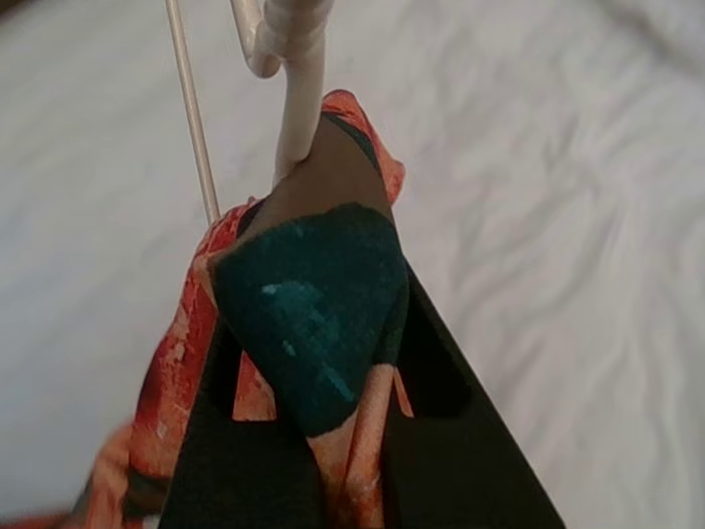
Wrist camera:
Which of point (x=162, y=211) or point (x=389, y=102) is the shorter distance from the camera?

point (x=162, y=211)

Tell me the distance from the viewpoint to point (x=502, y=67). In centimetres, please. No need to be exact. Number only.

72

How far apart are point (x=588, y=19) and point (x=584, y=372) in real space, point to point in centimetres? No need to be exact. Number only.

42

